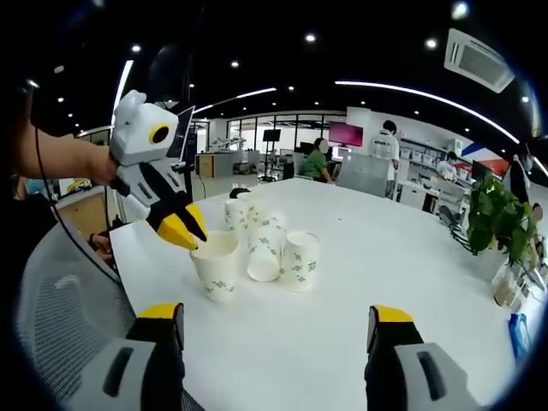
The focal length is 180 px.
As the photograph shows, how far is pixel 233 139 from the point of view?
491.1 centimetres

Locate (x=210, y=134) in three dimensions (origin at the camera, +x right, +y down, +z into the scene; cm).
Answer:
(-205.9, -274.9, 502.6)

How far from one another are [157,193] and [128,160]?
5.6 centimetres

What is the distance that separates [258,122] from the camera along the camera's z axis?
5.111 metres

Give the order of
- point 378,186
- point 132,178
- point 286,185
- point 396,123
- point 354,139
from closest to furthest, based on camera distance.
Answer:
1. point 132,178
2. point 286,185
3. point 378,186
4. point 354,139
5. point 396,123

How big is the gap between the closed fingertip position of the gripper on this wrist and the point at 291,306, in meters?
0.149

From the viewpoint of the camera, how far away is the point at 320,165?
7.817 feet

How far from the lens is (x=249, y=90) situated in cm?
387.0

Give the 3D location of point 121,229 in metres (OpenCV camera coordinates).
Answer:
(-0.499, 0.029, 0.428)

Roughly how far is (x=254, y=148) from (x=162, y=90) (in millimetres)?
3290

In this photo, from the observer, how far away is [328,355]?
0.173 meters

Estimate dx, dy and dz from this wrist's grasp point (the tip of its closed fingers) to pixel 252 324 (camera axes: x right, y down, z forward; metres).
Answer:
(-0.043, 0.089, 0.092)

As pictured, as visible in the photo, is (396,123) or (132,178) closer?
(132,178)

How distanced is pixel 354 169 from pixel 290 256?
1.541 metres

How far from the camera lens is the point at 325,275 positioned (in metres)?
0.328

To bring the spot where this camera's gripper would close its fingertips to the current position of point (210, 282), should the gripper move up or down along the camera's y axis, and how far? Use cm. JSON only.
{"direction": "down", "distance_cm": 3.0}

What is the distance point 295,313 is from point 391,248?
1.163ft

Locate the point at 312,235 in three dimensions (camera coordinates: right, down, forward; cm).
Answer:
(6.3, 2.7, 30.0)

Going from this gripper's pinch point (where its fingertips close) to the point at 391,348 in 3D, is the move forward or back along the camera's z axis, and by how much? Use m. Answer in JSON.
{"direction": "back", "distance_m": 0.077}

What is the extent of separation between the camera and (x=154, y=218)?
0.164m

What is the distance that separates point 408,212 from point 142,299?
109.5cm

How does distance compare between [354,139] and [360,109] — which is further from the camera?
[360,109]

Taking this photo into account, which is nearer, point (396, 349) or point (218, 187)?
point (396, 349)

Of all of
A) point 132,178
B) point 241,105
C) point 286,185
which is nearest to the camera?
point 132,178

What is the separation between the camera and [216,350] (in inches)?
6.77

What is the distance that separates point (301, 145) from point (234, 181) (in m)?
2.015

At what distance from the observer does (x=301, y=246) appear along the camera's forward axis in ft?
0.868
